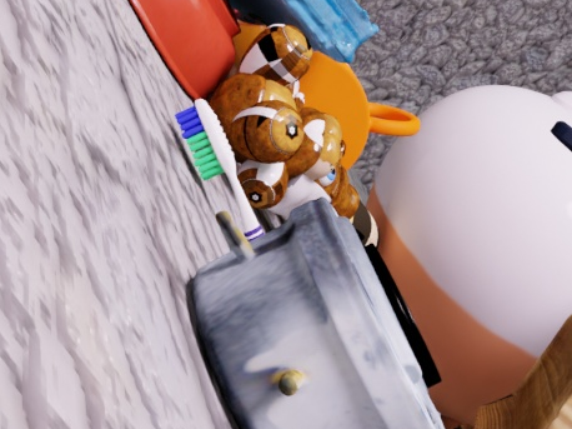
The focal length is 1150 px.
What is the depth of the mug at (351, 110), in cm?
67.1
